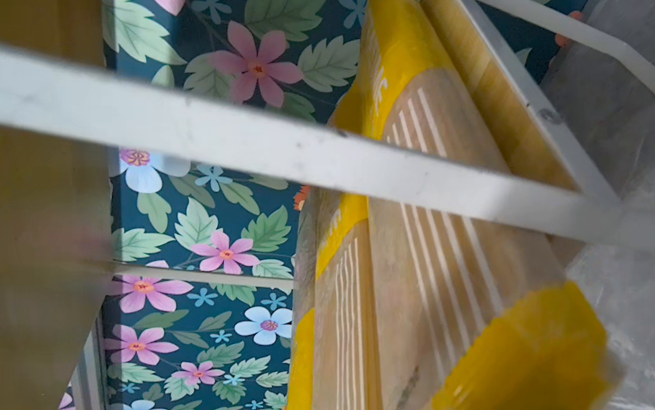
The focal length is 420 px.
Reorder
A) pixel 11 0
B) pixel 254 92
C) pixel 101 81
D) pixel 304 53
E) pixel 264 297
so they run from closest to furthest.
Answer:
pixel 101 81 → pixel 11 0 → pixel 304 53 → pixel 254 92 → pixel 264 297

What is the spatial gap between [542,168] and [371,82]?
0.112 metres

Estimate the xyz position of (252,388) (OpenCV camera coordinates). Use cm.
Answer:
(-11.6, 29.5, 77.4)

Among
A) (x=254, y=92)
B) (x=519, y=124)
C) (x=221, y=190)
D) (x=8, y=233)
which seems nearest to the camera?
(x=519, y=124)

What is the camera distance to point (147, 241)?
0.544 metres

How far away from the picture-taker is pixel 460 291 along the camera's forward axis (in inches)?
3.77

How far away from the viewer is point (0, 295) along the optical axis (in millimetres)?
226

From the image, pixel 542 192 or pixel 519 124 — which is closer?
pixel 542 192

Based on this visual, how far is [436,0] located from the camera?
0.704 feet

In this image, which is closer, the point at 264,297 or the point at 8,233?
the point at 8,233

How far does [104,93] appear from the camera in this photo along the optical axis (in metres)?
0.077

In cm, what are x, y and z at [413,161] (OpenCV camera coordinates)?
(1.8, -0.8, 8.1)

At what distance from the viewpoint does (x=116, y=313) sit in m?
0.625

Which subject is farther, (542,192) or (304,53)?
(304,53)

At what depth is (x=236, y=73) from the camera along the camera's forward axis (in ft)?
1.350

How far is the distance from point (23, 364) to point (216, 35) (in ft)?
0.836

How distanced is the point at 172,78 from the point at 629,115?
380 mm

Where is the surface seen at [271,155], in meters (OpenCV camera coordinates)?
(-0.009, -0.008, 0.081)

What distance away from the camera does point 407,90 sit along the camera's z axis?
147mm

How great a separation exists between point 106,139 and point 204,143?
15 mm

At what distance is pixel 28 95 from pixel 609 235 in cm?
11.9

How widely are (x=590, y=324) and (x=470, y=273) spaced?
0.028 metres

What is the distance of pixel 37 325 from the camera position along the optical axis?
10.55 inches
